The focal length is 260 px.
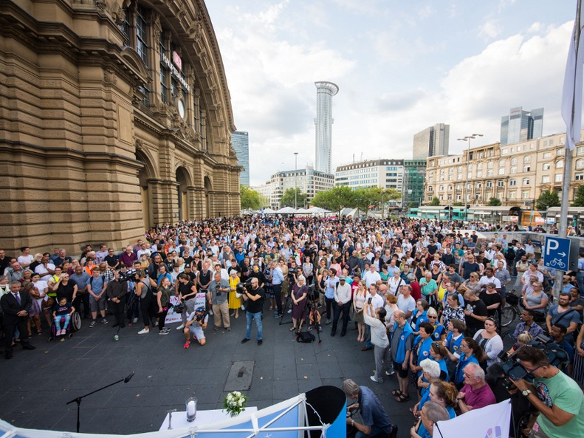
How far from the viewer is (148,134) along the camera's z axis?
1990cm

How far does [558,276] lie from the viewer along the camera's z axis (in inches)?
243

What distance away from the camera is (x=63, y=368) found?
6.27 meters

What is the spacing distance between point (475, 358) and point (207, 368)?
5.49 m

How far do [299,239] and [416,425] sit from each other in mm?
12636

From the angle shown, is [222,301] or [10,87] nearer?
[222,301]

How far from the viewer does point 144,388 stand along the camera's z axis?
18.2 feet

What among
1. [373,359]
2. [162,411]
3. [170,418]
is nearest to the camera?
[170,418]

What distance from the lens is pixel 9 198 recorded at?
10.5m

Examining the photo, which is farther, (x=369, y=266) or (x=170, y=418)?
(x=369, y=266)

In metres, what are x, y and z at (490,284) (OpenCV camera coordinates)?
(5.26, 1.74, 6.68)

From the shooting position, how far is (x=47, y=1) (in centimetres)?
1110

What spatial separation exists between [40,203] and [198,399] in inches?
456

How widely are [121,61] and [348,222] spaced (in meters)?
25.8

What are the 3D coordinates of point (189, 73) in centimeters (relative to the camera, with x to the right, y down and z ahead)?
(-1163, -1659, 3027)

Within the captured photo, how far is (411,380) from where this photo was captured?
19.3 feet

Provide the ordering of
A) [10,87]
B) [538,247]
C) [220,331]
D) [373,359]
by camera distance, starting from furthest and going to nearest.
[538,247] > [10,87] > [220,331] > [373,359]

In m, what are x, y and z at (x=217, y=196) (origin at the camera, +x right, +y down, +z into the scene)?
(-10.62, -3.17, 37.93)

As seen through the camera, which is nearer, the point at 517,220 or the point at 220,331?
the point at 220,331

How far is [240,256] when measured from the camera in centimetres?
1207

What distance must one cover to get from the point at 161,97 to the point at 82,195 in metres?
14.4

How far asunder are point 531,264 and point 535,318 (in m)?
2.58

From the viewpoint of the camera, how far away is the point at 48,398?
5.31m
